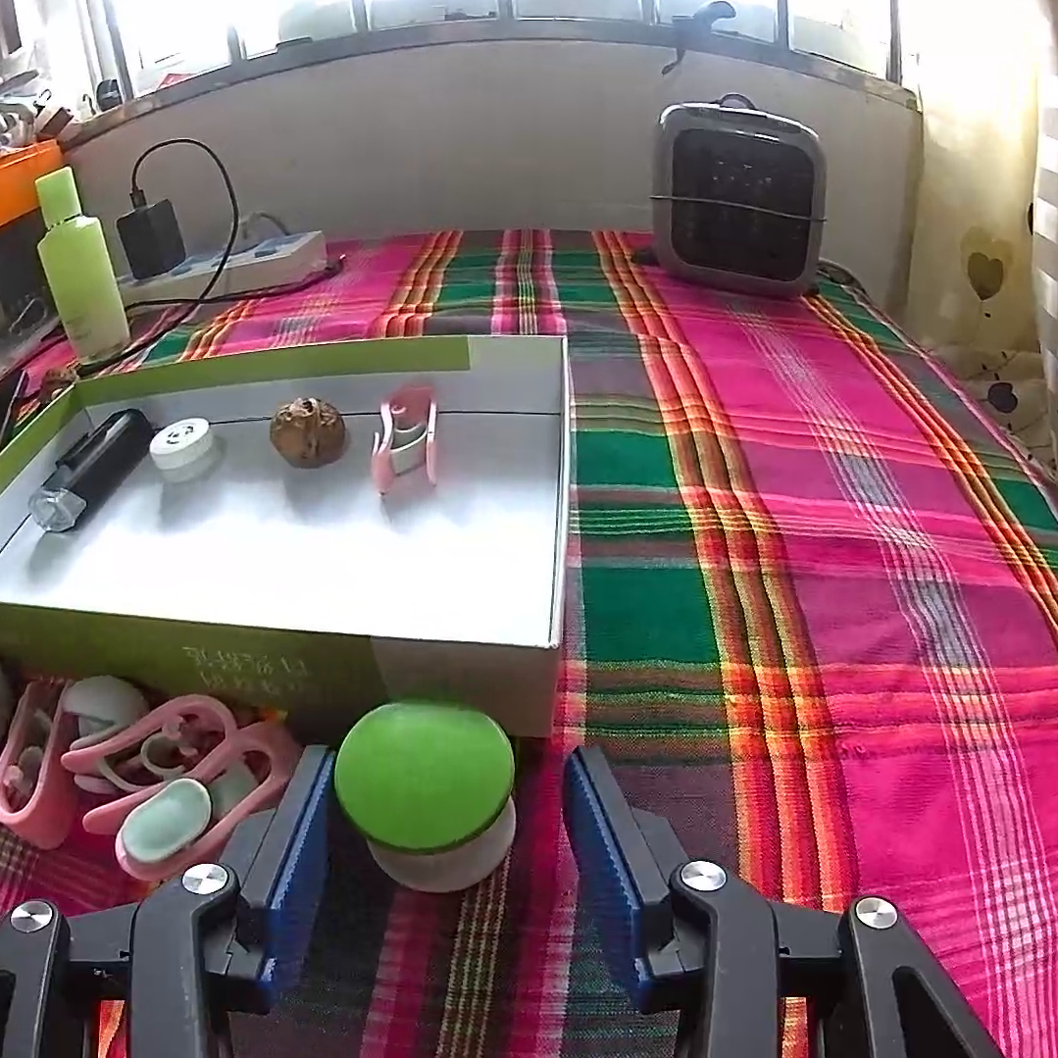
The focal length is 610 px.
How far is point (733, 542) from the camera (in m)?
0.177
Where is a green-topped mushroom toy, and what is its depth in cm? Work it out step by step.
Pixel: (428, 802)
Opposite edges: (335, 797), (513, 797)
Size in pixels = 513 - 335 = 178 px
Actual size ≈ 3.2 cm
Depth = focal length × actual size / size in pixels = 610 × 3.2 / 178 = 11.0 cm
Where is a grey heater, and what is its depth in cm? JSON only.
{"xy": [741, 199], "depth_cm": 28.4}
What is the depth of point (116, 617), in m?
0.131
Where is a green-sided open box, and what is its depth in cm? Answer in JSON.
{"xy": [217, 655], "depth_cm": 13.3}
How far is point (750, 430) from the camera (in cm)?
22.1
